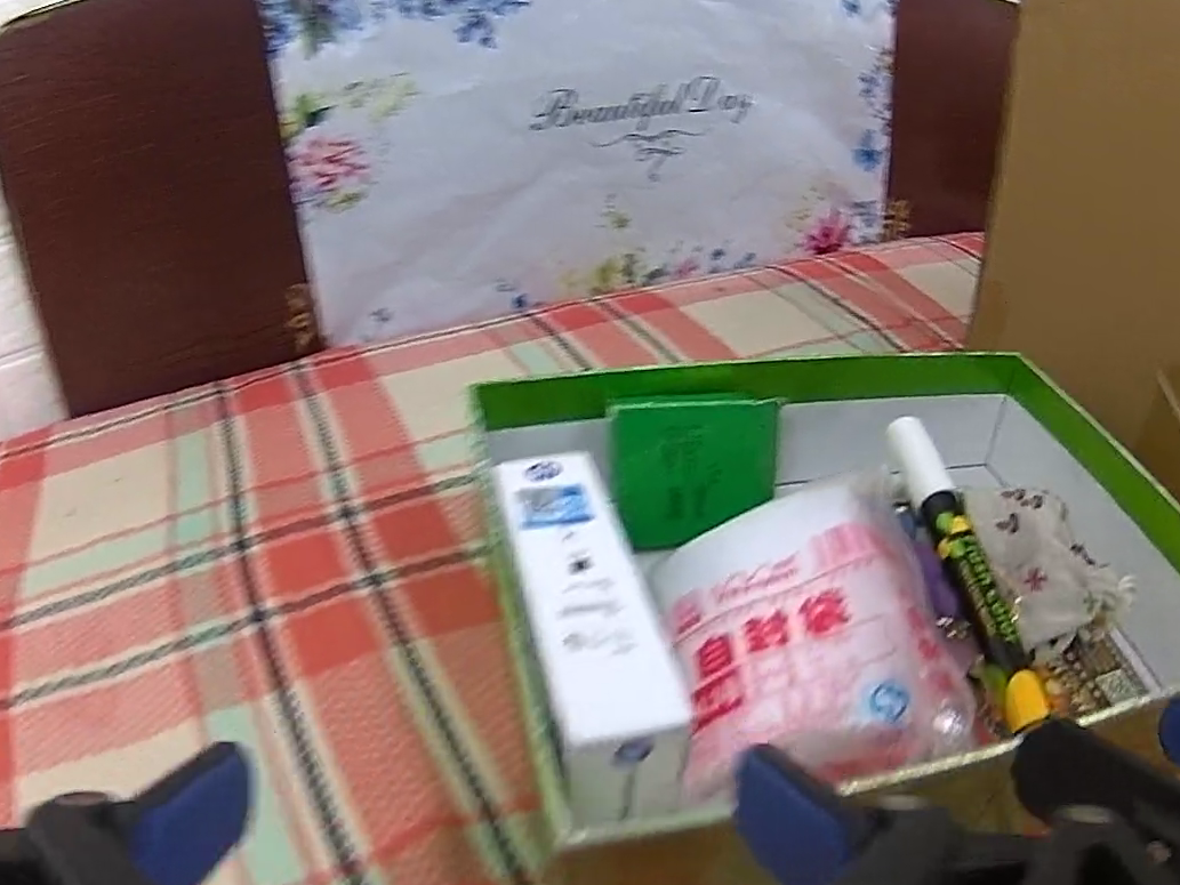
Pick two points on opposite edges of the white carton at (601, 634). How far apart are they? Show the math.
True span ~ 3.5 cm
Edges: (533, 652), (660, 620)
Span in the image = sqrt((660 - 533)**2 + (652 - 620)**2) = 131 px
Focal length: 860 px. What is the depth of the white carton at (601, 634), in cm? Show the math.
Depth = focal length * true span / span in the image = 860 * 3.5 / 131 = 23.0 cm
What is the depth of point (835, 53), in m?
0.517
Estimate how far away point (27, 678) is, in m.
0.312
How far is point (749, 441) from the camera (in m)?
0.339
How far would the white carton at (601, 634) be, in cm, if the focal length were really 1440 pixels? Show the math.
Depth = focal length * true span / span in the image = 1440 * 3.5 / 131 = 38.5 cm
